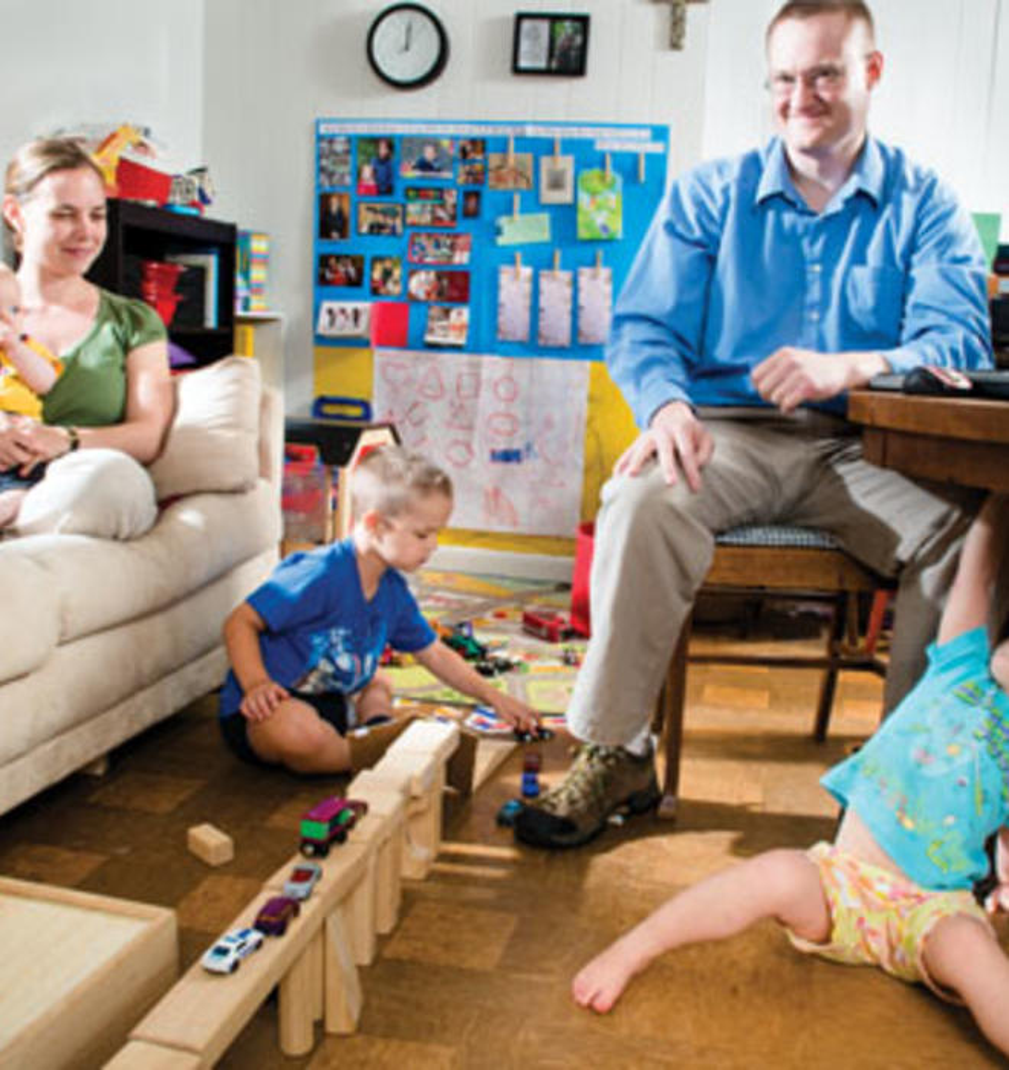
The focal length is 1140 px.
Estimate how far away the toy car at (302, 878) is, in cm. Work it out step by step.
Edges: (312, 861), (293, 898)
Physical size ≈ 4.4 cm
Apparent size = √((312 - 293)² + (898 - 861)²) = 42 px
Distance from the camera = focal length · physical size / apparent size = 1140 · 4.4 / 42 = 119.4 cm
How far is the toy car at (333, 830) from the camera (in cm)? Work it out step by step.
Edges: (348, 798), (304, 855)
Physical size ≈ 8.2 cm
Apparent size = √((348 - 304)² + (855 - 798)²) = 72 px
Distance from the camera = focal length · physical size / apparent size = 1140 · 8.2 / 72 = 129.8 cm
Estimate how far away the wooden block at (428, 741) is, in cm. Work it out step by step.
Edges: (397, 739), (459, 742)
Physical size ≈ 9.2 cm
Apparent size = √((459 - 397)² + (742 - 739)²) = 62 px
Distance from the camera = focal length · physical size / apparent size = 1140 · 9.2 / 62 = 169.2 cm
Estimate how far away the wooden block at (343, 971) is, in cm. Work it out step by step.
Edges: (343, 908), (343, 1035)
Physical size ≈ 13.7 cm
Apparent size = 1035 - 908 = 127 px
Distance from the camera = focal length · physical size / apparent size = 1140 · 13.7 / 127 = 123.0 cm
